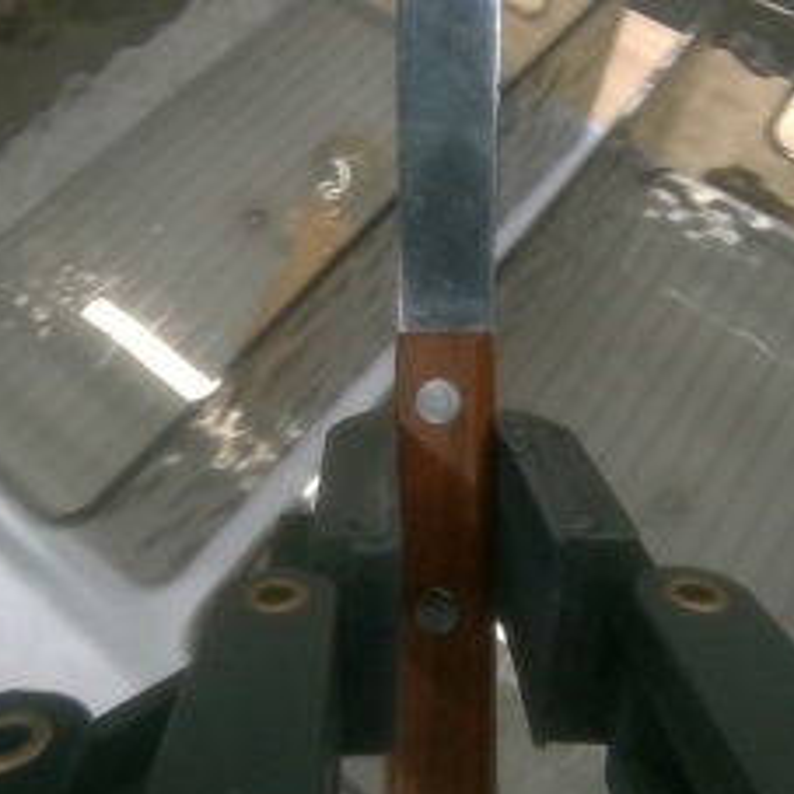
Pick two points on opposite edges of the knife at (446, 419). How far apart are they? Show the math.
Actual span ≈ 1.1 cm
Opposite edges: (395, 419), (489, 419)
Span in the image = 489 - 395 = 94 px
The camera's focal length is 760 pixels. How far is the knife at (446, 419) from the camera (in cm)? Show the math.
Distance from the camera = focal length · actual span / span in the image = 760 · 1.1 / 94 = 8.9 cm
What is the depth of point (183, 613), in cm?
23.8
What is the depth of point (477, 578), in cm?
8.5
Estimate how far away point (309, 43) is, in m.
0.339
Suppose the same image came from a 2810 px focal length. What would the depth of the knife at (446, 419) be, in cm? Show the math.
Distance from the camera = focal length · actual span / span in the image = 2810 · 1.1 / 94 = 32.9 cm
